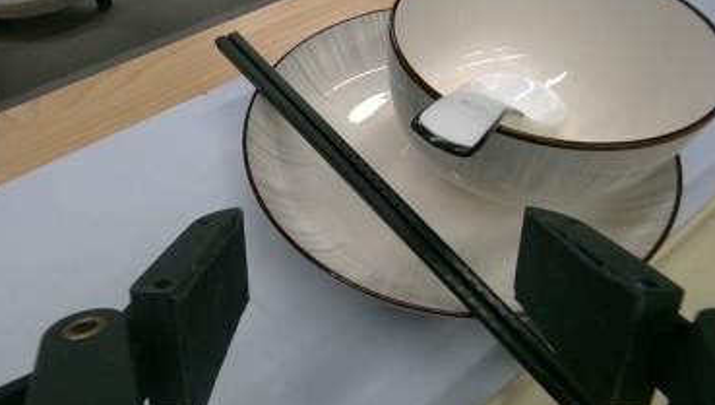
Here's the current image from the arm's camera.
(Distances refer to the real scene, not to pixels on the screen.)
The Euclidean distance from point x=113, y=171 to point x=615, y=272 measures 21.9 cm.
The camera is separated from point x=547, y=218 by 8.9 cm.
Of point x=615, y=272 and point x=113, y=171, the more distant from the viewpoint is point x=113, y=171.
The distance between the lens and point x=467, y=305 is 13.1 cm.
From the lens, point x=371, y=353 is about 15.6 cm away.
